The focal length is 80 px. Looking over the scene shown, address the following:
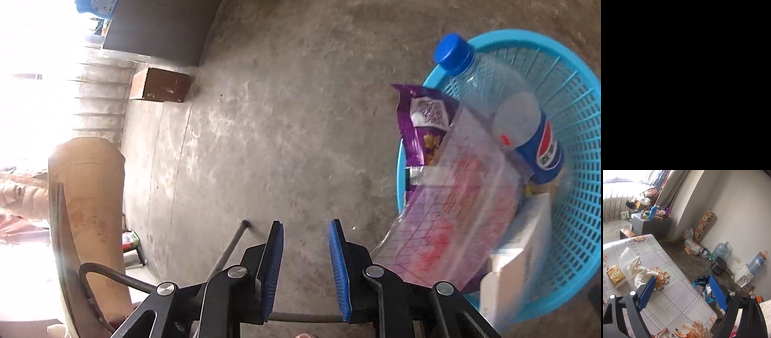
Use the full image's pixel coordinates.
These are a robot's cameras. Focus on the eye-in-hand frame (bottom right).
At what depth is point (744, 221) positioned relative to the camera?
1.167 meters

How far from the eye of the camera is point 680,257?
1203 mm

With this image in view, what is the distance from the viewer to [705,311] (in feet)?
0.811

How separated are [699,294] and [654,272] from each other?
20.7 cm

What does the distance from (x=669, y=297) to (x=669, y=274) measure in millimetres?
101

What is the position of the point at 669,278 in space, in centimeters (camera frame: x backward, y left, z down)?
(-30.5, 6.9, 9.9)

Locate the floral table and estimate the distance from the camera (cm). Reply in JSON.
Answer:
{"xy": [668, 305], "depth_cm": 21.8}

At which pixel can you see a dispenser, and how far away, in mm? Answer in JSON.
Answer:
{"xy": [745, 274], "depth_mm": 1189}

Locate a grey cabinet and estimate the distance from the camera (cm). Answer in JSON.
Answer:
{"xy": [648, 225], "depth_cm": 86.9}

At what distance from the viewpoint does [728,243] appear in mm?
1363

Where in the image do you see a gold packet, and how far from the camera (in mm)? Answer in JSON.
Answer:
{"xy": [615, 276], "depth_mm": 171}

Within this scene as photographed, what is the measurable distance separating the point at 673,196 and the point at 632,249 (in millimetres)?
1289

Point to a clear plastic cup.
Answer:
(627, 256)

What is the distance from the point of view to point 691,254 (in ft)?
4.577

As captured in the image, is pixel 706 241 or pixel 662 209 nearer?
pixel 662 209

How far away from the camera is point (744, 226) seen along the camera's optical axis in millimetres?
1200

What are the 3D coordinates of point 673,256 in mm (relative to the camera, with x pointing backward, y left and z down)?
(-1157, 190, 33)

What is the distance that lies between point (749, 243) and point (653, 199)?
203.9 cm

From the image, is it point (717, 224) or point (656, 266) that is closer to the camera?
point (656, 266)

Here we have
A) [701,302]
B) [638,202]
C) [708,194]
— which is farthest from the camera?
[708,194]

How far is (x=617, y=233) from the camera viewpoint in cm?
96.6

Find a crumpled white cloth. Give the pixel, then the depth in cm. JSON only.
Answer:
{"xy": [641, 272], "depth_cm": 21.6}

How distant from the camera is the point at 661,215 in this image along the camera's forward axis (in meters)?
1.057
